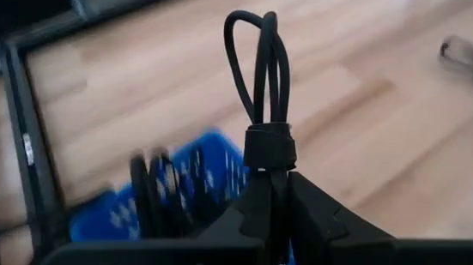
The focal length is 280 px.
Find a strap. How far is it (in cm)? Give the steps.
Location: (269, 146)
Edges: (245, 146), (294, 146)
Span in the image = 294 - 245 = 49 px
Physical span ≈ 1.8 cm
Depth = focal length · physical span / span in the image = 280 · 1.8 / 49 = 10.3 cm
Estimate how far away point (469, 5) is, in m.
0.368
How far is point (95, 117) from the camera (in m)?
0.295
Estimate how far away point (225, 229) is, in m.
0.063
